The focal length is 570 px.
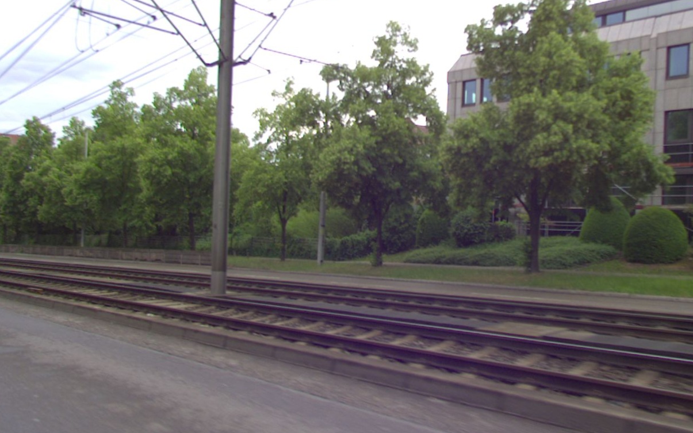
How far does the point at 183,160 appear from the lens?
3606 centimetres

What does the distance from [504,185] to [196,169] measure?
23.1m

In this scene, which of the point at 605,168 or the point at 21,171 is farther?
the point at 21,171

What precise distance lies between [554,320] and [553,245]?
1990 cm

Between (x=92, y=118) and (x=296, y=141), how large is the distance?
20.7 m

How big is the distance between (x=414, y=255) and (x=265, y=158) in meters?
9.68

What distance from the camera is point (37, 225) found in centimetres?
6099

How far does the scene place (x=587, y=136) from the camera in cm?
1773

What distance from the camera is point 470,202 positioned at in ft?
75.7

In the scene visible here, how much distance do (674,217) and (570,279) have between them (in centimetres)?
705

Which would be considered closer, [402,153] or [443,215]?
[402,153]

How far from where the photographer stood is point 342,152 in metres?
22.8

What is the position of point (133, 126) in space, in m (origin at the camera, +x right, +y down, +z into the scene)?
(-16.59, -6.86, 46.45)

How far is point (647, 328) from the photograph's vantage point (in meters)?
9.21

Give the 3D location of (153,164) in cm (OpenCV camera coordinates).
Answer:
(-1153, -302, 3553)

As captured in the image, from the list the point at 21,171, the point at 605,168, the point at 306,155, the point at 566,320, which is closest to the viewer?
the point at 566,320

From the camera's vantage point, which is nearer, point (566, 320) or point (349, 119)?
point (566, 320)

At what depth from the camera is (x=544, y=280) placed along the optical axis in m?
19.3

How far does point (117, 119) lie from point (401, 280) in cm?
3261

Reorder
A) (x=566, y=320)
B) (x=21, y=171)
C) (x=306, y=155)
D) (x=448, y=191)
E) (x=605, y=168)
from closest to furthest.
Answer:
(x=566, y=320)
(x=605, y=168)
(x=448, y=191)
(x=306, y=155)
(x=21, y=171)

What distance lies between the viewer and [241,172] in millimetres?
31993

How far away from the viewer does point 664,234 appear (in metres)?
23.1

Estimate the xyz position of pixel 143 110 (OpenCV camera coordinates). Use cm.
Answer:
(-1346, -689, 3939)
